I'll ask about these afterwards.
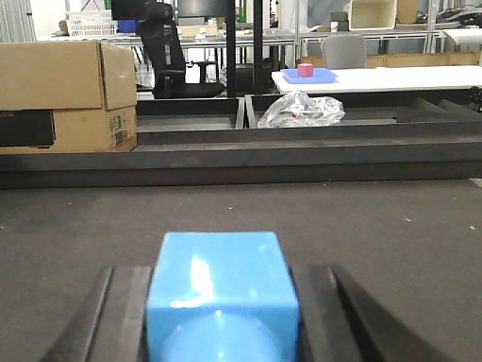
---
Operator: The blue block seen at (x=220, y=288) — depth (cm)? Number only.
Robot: 9.1
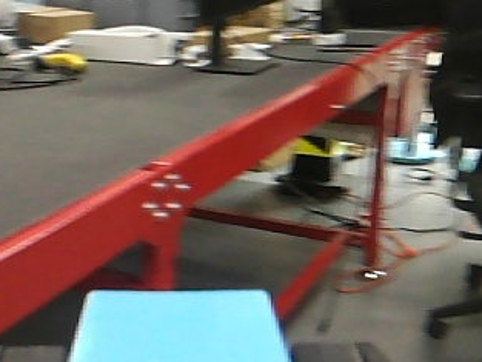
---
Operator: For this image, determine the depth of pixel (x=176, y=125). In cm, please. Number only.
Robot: 140.3
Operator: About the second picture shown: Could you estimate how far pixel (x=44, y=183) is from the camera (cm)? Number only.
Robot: 103.2
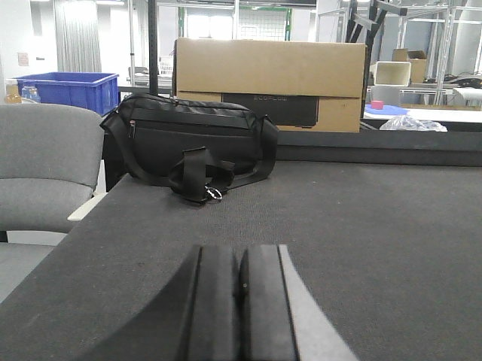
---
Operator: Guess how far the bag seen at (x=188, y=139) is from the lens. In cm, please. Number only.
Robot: 74.6
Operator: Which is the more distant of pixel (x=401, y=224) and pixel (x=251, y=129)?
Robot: pixel (x=251, y=129)
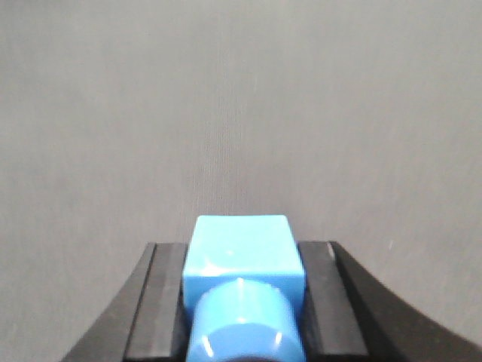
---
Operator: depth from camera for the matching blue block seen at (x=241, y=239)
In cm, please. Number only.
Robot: 10.8
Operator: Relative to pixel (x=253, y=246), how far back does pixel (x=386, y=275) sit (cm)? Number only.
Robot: 20.1
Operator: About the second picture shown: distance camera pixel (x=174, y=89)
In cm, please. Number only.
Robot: 176.4
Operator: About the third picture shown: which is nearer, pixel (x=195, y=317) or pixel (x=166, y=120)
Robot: pixel (x=195, y=317)
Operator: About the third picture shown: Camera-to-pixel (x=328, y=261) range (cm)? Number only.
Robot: 45.7
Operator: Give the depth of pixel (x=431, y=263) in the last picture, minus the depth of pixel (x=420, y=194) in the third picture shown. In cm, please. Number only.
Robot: -39.5
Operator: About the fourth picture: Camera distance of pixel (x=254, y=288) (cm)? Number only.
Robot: 9.2
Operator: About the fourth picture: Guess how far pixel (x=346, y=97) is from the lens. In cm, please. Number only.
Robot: 44.1
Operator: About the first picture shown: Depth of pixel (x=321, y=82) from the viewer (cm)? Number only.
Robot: 201.5
